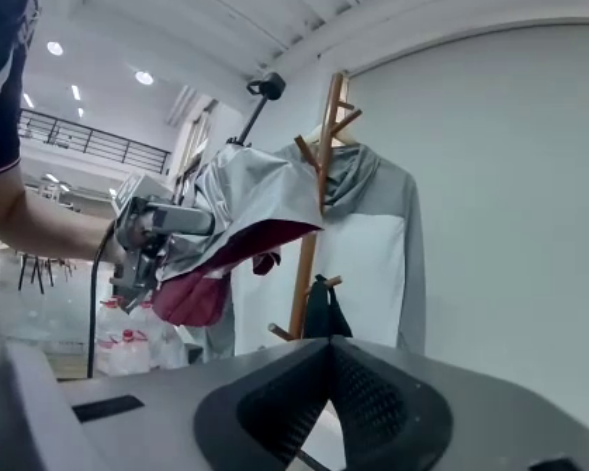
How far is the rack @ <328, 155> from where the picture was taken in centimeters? 48.3 centimeters
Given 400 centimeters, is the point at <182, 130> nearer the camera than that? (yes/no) no
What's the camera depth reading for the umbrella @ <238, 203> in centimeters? 21.7 centimeters
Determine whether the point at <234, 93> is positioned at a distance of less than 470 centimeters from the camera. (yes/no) yes
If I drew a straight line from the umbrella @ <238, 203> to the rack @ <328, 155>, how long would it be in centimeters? 33.8 centimeters
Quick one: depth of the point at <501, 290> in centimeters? 55.2 centimeters
